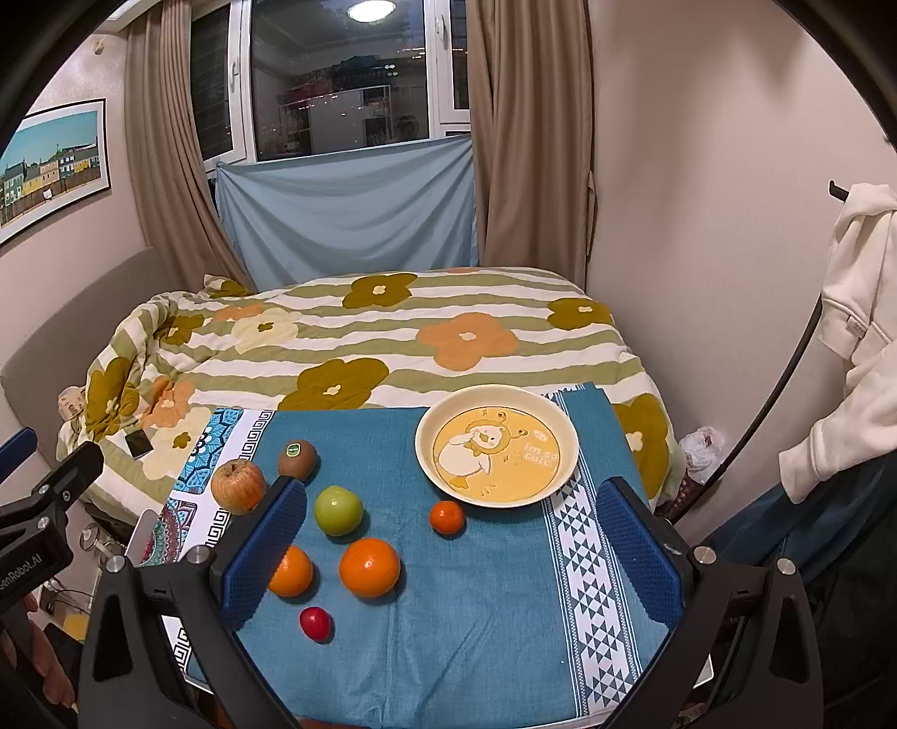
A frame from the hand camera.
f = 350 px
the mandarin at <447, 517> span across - 3.8 cm
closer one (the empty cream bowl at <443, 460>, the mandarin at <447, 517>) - the mandarin
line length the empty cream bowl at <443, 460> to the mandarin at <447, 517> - 9.8 cm
